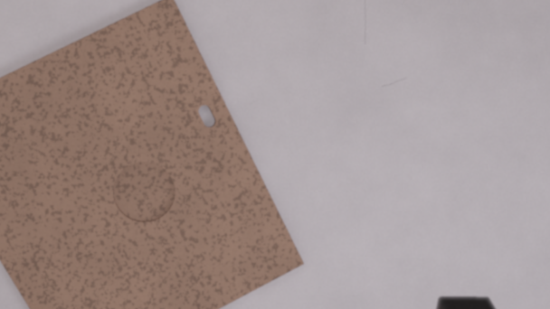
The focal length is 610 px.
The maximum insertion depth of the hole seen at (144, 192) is 0.4 cm.
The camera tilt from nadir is 12 deg.
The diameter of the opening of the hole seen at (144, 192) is 4.4 cm.
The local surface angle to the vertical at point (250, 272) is 90 deg.
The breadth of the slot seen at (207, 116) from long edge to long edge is 0.9 cm.
